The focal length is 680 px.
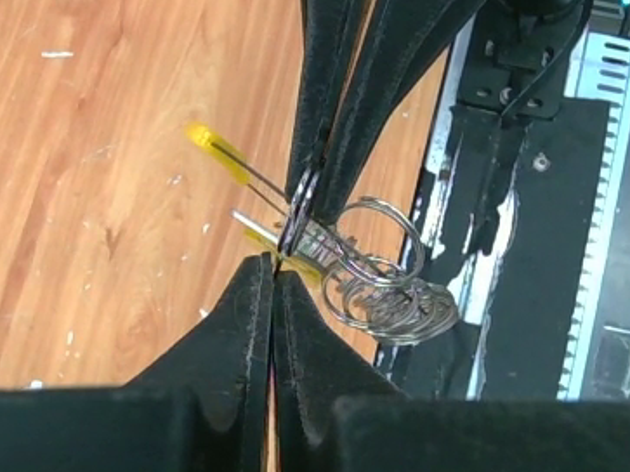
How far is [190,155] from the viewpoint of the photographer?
1.634 feet

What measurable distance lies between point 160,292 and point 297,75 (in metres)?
0.19

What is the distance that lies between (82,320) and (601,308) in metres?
0.36

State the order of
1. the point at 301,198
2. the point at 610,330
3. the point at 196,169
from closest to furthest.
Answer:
1. the point at 301,198
2. the point at 610,330
3. the point at 196,169

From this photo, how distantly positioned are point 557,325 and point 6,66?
454 mm

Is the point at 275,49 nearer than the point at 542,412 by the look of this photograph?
No

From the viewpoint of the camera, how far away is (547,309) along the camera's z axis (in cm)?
46.4

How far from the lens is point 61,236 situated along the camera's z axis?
49.5 cm

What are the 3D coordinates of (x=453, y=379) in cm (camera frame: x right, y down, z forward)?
(9.1, 9.4, 46.2)

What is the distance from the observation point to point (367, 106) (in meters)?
0.13

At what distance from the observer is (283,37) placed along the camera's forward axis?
50.7 centimetres

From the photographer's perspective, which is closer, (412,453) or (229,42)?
(412,453)

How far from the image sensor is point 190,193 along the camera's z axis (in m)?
0.49

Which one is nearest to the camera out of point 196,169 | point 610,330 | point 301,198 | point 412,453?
point 412,453

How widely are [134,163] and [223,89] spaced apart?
0.285 feet

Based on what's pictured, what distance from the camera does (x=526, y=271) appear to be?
1.537 feet

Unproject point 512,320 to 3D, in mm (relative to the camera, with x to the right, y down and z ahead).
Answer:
(131, 56, 464)

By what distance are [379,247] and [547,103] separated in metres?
0.15

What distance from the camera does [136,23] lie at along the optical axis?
517mm

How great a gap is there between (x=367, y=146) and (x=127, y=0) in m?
0.45

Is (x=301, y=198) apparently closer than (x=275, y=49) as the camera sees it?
Yes

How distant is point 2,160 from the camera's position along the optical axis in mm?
507

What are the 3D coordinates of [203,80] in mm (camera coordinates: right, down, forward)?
(-85, -118, 506)
